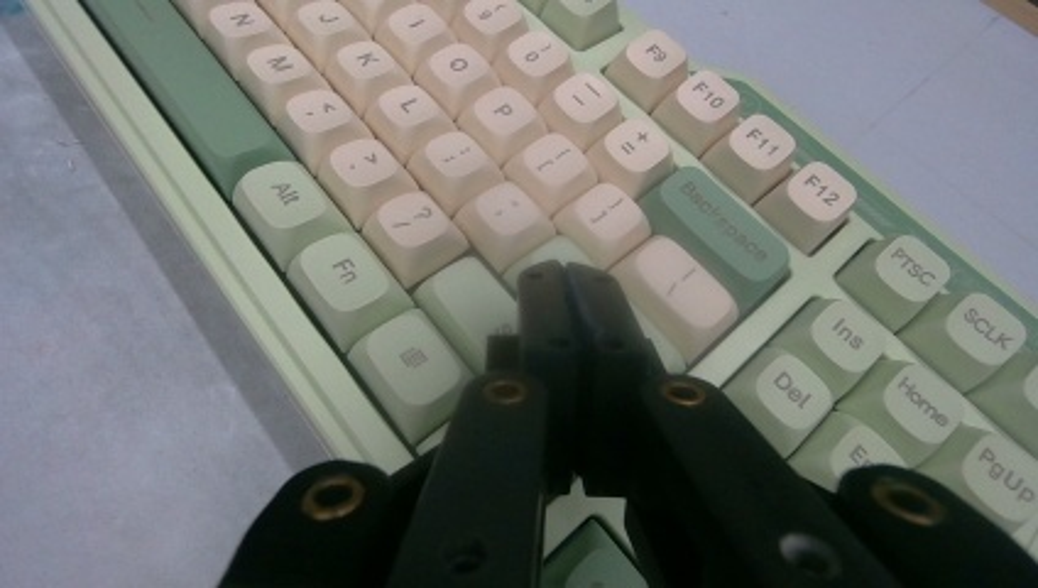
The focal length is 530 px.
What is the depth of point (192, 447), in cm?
11.4
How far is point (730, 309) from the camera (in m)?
0.116
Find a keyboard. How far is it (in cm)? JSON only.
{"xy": [390, 148], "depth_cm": 12.9}
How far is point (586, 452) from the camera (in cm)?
7.8
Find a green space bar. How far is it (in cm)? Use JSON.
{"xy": [214, 116], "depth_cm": 12.2}
